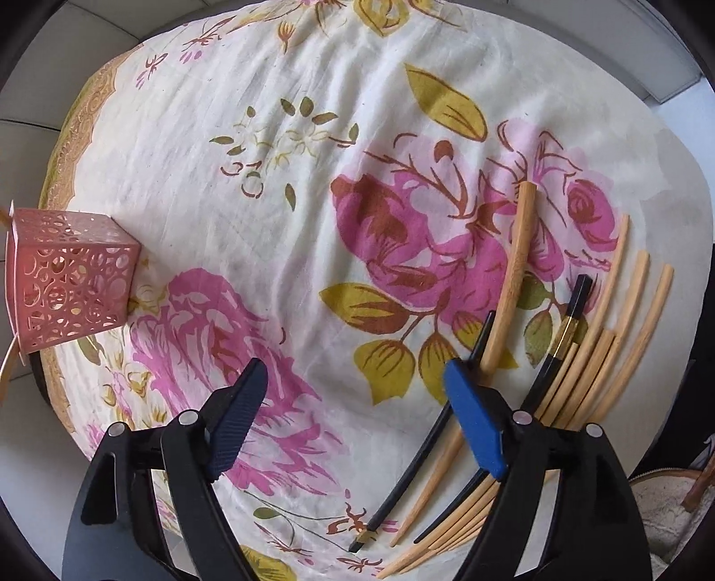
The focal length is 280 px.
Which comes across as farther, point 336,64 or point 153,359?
point 153,359

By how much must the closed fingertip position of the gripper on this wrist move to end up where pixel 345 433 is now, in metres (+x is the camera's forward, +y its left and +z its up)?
(0.000, 0.006, -0.039)

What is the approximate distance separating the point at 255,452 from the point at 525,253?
0.18 metres

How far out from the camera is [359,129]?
11.1 centimetres

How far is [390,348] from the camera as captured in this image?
0.12m

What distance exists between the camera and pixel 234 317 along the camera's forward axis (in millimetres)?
135

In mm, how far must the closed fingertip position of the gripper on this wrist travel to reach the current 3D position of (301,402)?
36

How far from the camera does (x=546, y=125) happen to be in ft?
0.30

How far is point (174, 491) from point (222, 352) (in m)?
0.11

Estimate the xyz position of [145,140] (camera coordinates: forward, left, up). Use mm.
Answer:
(137, 160, 115)

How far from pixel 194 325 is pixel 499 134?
7.49 inches

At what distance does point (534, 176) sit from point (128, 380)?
307 mm

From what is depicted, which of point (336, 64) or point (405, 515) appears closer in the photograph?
point (336, 64)

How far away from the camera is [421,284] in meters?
0.12

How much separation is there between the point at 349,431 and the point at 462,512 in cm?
9.4

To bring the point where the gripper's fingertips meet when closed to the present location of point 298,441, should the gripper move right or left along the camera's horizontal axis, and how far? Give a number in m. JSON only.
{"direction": "left", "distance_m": 0.033}

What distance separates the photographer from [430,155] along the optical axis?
4.24 inches

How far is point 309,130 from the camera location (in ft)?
0.38

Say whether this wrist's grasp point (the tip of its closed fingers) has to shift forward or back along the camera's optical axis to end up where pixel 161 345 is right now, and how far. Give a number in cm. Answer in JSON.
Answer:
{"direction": "forward", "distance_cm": 2.0}

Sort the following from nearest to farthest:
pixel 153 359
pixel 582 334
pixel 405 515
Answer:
pixel 582 334 → pixel 405 515 → pixel 153 359

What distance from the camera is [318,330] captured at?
0.415ft

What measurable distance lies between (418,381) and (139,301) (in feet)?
0.62

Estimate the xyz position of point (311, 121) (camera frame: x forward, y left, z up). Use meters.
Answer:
(0.115, 0.023, 0.084)

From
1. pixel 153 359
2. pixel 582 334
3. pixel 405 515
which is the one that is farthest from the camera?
pixel 153 359

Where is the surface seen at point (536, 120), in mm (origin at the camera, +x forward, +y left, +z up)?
(93, -87, 84)

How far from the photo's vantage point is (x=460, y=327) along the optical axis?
0.377 feet

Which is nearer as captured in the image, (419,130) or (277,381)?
(419,130)
